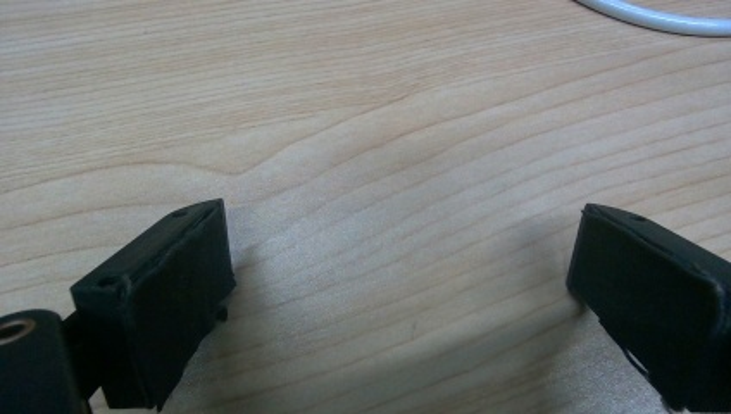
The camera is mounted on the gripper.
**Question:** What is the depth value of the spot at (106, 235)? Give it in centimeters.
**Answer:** 10.6cm

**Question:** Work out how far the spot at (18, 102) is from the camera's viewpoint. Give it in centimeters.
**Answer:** 12.5cm

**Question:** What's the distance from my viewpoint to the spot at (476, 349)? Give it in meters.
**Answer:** 0.096m

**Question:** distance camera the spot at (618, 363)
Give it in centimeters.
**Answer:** 9.5cm

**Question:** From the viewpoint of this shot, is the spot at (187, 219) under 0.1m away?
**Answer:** yes

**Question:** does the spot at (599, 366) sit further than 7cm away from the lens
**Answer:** yes

